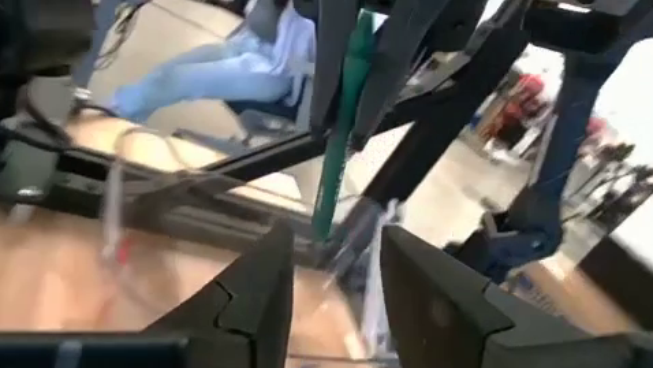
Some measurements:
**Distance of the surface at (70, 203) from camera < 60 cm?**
Yes

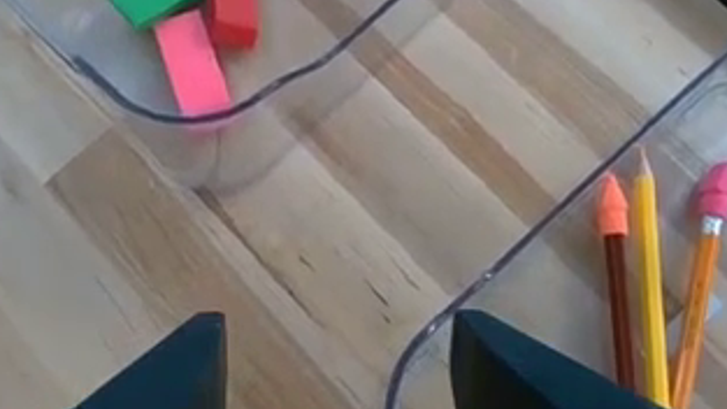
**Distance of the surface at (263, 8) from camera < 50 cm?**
Yes

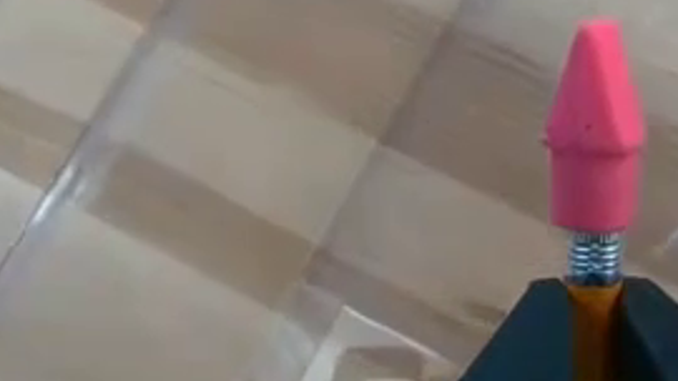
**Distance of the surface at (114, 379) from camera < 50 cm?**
Yes

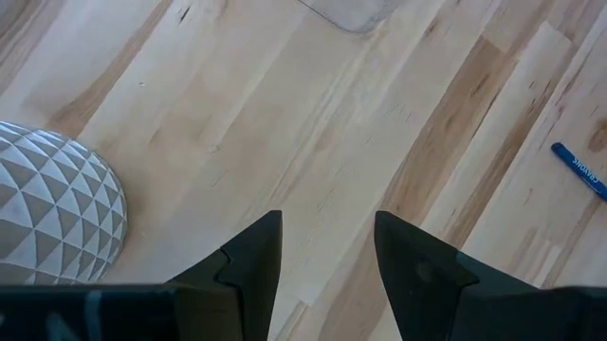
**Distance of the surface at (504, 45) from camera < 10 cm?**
No

